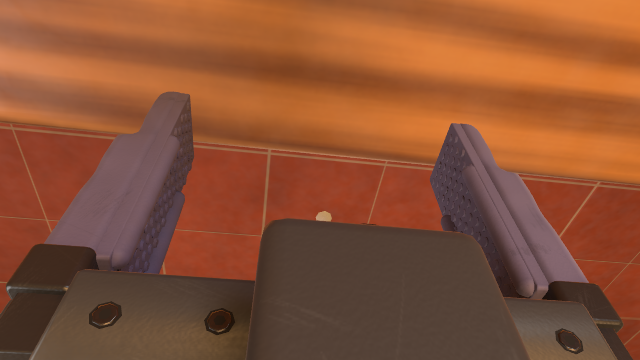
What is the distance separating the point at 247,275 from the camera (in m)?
1.592

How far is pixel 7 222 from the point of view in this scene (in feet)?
4.518

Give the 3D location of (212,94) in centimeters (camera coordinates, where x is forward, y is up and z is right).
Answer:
(27.0, 5.6, -7.1)

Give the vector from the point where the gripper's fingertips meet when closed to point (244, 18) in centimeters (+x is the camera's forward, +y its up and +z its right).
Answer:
(8.3, 7.9, -4.4)

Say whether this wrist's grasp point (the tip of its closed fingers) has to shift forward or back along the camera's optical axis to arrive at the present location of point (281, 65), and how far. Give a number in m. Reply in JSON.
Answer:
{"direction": "forward", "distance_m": 0.102}

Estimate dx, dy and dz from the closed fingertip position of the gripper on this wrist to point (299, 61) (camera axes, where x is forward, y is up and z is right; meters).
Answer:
(0.101, 0.059, -0.013)

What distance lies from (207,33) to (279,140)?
0.283 ft

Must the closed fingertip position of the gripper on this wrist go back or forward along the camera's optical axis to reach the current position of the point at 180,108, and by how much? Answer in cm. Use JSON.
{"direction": "back", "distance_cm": 2.2}

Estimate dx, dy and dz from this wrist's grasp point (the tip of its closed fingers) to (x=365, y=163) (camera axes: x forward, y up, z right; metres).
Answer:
(1.114, 0.036, 0.141)

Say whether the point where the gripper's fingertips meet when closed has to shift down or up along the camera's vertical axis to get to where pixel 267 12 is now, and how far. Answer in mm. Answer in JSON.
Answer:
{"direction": "up", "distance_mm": 82}

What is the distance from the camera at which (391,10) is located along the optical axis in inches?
9.47

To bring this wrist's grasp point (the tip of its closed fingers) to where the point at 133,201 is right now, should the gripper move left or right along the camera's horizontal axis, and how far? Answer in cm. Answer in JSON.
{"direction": "left", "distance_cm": 4.5}

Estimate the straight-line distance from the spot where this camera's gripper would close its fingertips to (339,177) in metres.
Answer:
1.147

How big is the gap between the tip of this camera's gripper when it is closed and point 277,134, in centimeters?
13.8

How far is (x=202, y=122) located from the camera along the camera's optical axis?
0.283 m

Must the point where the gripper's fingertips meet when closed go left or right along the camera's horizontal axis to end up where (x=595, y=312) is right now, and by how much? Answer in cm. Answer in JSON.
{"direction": "right", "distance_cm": 6.0}

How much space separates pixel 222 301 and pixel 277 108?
220 millimetres

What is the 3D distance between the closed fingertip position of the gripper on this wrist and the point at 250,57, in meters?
0.123

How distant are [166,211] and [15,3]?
7.75 inches

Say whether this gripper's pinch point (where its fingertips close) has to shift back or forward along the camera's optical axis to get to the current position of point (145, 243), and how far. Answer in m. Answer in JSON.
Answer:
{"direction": "back", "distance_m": 0.051}
